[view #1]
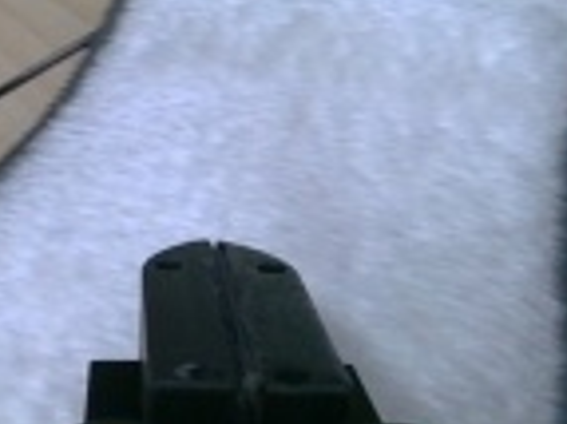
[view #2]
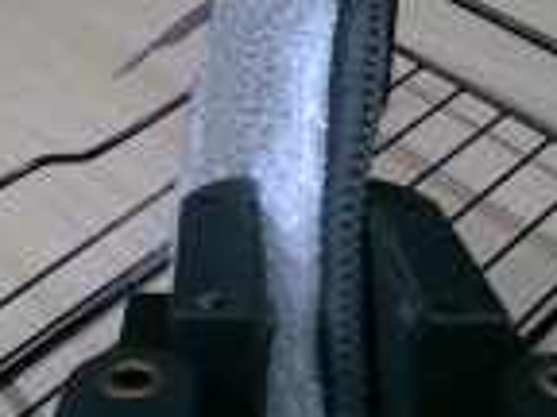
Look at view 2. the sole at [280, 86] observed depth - 4.5 inches
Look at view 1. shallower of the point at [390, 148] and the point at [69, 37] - the point at [390, 148]
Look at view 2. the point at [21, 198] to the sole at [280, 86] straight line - 8.6 inches
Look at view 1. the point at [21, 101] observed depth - 8.0 inches
